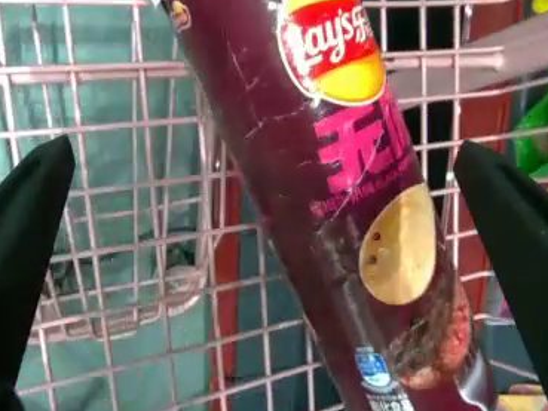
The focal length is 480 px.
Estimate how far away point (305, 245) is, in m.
0.168
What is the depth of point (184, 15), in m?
0.160
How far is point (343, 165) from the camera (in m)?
0.158
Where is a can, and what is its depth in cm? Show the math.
Location: (351, 155)
Opposite edges: (254, 200), (411, 145)
Span in the image = sqrt((411 - 254)^2 + (200 - 145)^2) = 166 px
True span ≈ 5.9 cm
Depth = focal length * true span / span in the image = 480 * 5.9 / 166 = 17.1 cm
